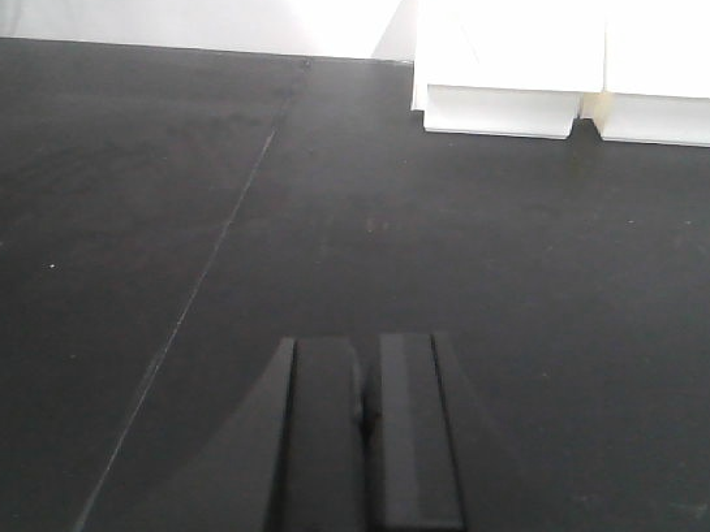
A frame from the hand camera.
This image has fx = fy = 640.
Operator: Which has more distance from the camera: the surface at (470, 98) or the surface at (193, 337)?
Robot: surface at (470, 98)
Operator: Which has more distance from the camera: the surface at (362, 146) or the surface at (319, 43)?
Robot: surface at (319, 43)
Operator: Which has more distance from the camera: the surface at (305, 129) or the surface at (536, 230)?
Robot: surface at (305, 129)
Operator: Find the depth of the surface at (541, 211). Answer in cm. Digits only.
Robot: 46.5
